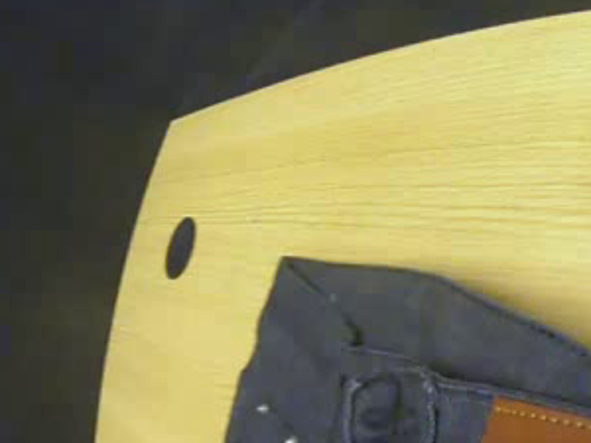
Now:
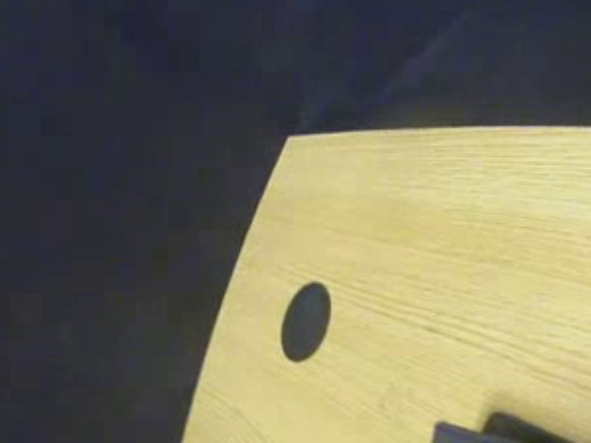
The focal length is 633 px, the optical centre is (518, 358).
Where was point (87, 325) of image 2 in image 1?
[22, 279]
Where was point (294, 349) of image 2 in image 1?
[173, 270]
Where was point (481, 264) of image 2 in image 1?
[287, 172]
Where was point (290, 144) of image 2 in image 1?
[172, 126]
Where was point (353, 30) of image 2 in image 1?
[216, 30]
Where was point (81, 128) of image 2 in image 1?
[11, 124]
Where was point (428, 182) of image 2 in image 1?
[260, 128]
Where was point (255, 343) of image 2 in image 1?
[149, 279]
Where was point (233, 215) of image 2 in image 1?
[133, 186]
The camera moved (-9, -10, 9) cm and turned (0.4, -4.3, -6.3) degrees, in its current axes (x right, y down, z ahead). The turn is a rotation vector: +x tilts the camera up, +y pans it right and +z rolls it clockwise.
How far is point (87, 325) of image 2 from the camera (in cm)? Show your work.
Match in image 1: (22, 279)
Lens distortion: too large to triangulate
Depth ≈ 39.5 cm
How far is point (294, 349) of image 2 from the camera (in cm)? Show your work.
Match in image 1: (173, 270)
Lens distortion: too large to triangulate
Depth ≈ 39.6 cm
